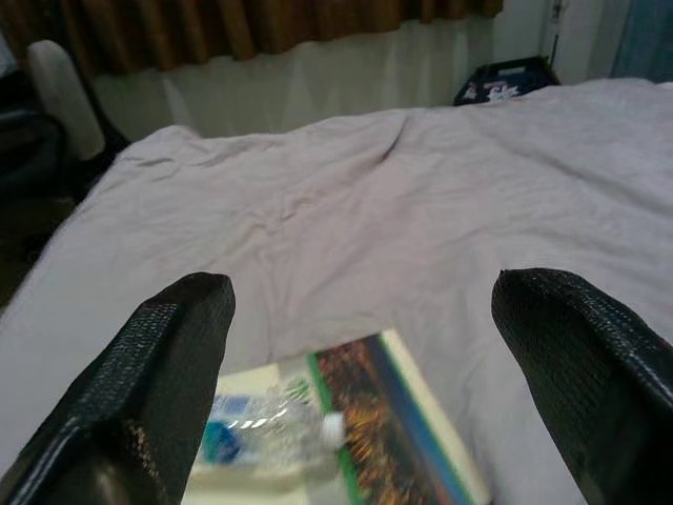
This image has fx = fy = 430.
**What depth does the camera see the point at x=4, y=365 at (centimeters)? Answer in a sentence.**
I'd estimate 50.6 centimeters.

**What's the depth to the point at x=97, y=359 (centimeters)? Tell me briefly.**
Estimated at 6.4 centimeters.

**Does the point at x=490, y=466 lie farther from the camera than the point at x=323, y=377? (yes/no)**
No

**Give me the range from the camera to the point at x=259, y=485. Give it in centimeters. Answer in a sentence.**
It's roughly 35.1 centimeters from the lens.

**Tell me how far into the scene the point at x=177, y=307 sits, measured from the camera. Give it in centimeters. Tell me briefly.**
7.6 centimeters.

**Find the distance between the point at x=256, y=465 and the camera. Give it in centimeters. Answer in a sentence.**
It's roughly 36.2 centimeters from the lens.

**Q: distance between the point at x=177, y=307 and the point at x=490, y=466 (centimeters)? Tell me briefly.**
approx 35.4 centimeters

